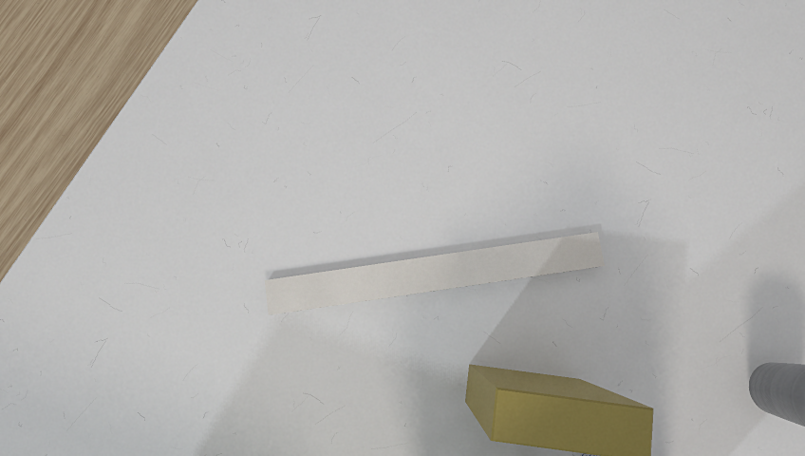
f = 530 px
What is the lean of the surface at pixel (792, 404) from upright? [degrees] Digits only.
2
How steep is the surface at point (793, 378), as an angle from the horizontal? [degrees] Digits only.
88
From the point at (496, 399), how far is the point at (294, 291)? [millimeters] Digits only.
141
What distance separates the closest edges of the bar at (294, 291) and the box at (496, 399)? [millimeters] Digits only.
44
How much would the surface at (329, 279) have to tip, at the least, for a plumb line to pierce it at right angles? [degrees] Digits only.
0
